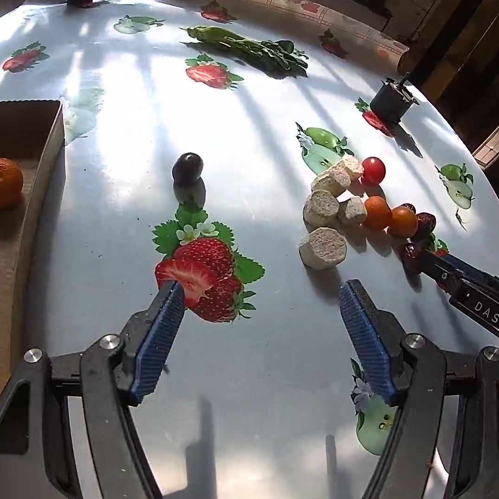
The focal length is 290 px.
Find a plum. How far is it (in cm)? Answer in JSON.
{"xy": [188, 165], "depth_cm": 20.2}
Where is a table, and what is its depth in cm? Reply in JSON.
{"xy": [263, 359], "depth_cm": 16.1}
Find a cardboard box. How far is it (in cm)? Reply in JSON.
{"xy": [49, 145], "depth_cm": 15.7}
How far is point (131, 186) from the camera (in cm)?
19.8
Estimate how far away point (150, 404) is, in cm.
12.2
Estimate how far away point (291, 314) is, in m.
0.186
